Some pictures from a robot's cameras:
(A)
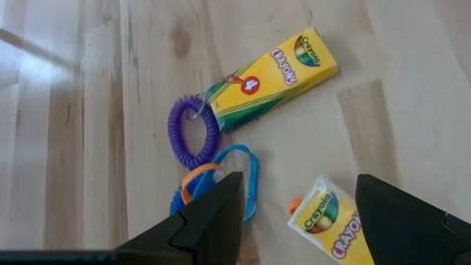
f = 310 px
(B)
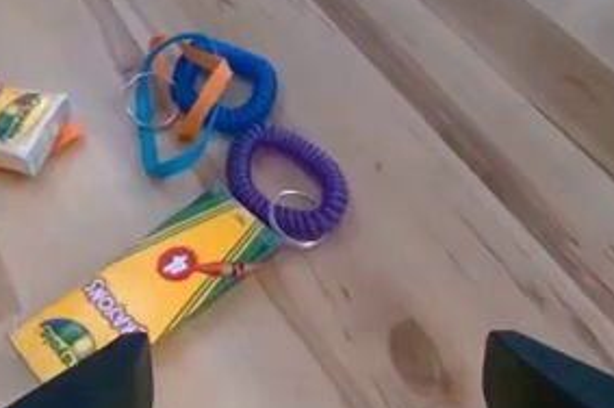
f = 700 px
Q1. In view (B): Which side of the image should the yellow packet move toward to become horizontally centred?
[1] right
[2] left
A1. 1

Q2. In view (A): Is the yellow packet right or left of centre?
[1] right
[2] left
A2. 1

